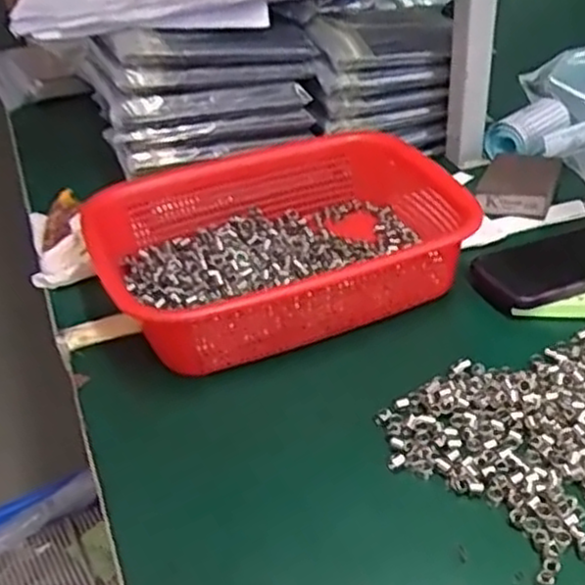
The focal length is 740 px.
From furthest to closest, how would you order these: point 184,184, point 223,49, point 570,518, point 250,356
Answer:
point 223,49, point 184,184, point 250,356, point 570,518

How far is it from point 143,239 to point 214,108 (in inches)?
6.27

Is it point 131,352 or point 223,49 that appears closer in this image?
point 131,352

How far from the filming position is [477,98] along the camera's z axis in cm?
79.0

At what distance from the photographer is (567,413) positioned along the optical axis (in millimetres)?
471

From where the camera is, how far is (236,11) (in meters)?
0.74

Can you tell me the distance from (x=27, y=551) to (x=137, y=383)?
0.70 metres

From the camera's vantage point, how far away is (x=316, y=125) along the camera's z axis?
0.77 m

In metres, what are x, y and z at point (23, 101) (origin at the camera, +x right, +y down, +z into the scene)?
(-0.370, -0.263, 1.125)

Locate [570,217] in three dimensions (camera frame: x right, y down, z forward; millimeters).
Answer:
(277, -74, 707)

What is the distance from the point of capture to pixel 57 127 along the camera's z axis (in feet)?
3.67

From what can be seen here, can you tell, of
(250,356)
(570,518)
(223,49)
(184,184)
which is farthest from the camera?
(223,49)

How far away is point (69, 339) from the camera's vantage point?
1.987ft

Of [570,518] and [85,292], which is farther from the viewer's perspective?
[85,292]

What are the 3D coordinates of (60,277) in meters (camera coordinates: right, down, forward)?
(-0.198, -0.009, 0.679)

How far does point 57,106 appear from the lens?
3.646ft

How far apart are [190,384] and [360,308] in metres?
0.14

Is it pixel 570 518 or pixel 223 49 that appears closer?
pixel 570 518

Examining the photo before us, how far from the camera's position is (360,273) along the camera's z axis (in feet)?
1.75

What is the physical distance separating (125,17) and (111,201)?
19.2cm

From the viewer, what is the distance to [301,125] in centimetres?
77.4

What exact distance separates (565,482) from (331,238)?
1.012 feet

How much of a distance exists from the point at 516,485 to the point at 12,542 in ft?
3.08
